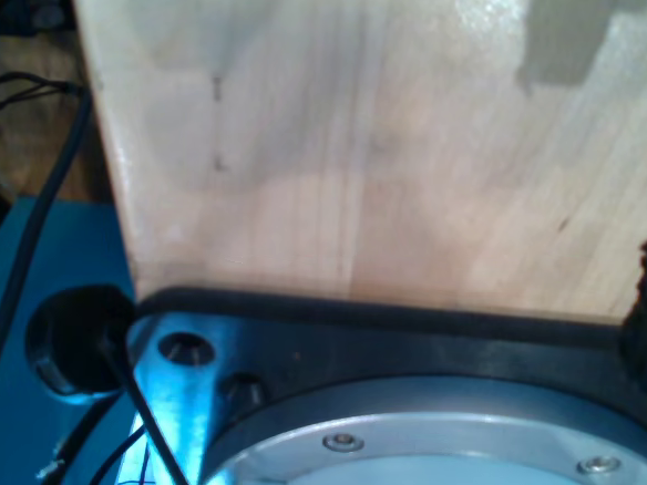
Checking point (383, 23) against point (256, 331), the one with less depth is point (383, 23).
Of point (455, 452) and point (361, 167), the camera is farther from point (455, 452).
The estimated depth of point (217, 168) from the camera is 11.9 centimetres.
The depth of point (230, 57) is 10.5 centimetres.
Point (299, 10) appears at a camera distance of 9.9 centimetres.
